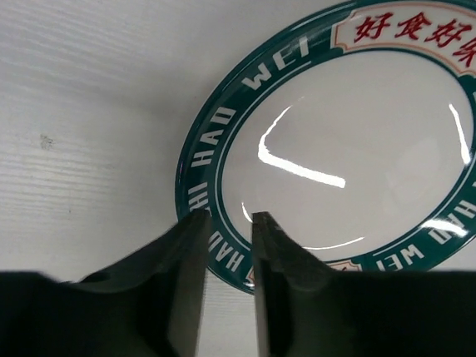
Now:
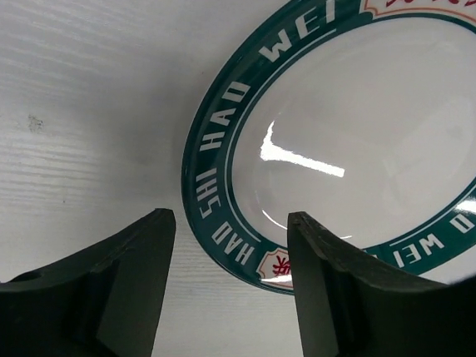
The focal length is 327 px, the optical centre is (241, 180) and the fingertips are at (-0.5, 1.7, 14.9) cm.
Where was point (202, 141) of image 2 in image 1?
[193, 159]
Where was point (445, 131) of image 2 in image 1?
[425, 148]
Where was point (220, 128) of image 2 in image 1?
[210, 147]
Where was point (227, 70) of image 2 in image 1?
[214, 97]
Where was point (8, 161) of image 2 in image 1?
[21, 174]
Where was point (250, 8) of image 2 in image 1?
[238, 41]
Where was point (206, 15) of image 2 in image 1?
[199, 47]
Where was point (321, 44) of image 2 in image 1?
[299, 74]
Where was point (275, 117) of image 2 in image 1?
[265, 133]
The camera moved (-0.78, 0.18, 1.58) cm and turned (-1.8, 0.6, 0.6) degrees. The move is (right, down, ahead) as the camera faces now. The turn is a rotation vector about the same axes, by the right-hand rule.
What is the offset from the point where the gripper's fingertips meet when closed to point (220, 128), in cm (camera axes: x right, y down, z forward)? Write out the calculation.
In image 1: (210, 147)
Lens distortion: small
With the camera's turn undone = (210, 147) rotated by (1.8, -0.6, -0.6) degrees = (206, 137)
Parallax in x = 206 − 220 = -14 px
Pixels from centre = 206 − 241 = -35 px
Depth = (focal length × move right − pixels from centre × move ahead) / parallax = (327 × (-0.78) − (-35) × 1.58) / (-14) = (-255.06 − (-55.3)) / (-14) = -199.76 / (-14) = 14.3 cm
Right of the camera = (x − centre x) × depth / focal length = (220 − 241) × 14.3 / 327 = -0.9 cm
Down from the camera = (y − centre y) × depth / focal length = (128 − 180) × 14.3 / 327 = -2.3 cm
Offset = (right, down, depth) − fingertips = (-0.9, -2.3, 14.3) − (-0.5, 1.7, 14.9) = (-0.4, -4.0, -0.6) cm
Would the fingertips close on that exact spot? no
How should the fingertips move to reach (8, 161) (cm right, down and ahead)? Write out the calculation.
In image 1: (21, 174)
Lens distortion: small
With the camera's turn undone = (21, 174) rotated by (1.8, -0.6, -0.6) degrees = (16, 166)
Parallax in x = 16 − 8 = 8 px, too small to triangulate
Depth ≈ 13.7 cm
Right of the camera = (x − centre x) × depth / focal length = (8 − 241) × 13.7 / 327 = -9.8 cm
Down from the camera = (y − centre y) × depth / focal length = (161 − 180) × 13.7 / 327 = -0.8 cm
Offset = (right, down, depth) − fingertips = (-9.8, -0.8, 13.7) − (-0.5, 1.7, 14.9) = (-9.3, -2.5, -1.2) cm
Would the fingertips close on that exact spot? no
